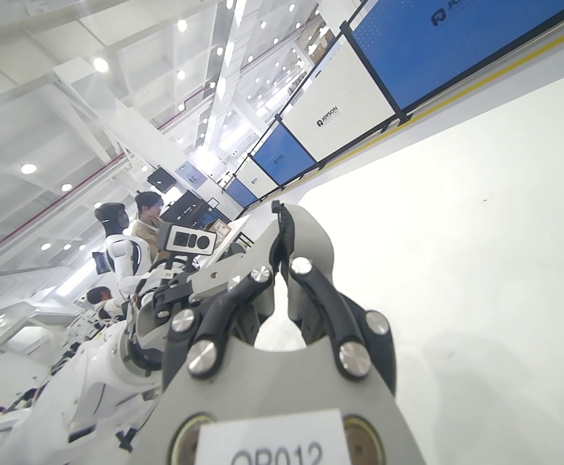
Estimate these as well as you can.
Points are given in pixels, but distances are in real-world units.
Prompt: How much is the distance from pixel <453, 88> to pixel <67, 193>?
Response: That's roughly 8.85 metres.

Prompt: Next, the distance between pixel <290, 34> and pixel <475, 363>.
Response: Close to 8.94 metres.

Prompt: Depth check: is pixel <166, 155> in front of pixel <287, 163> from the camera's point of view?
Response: No

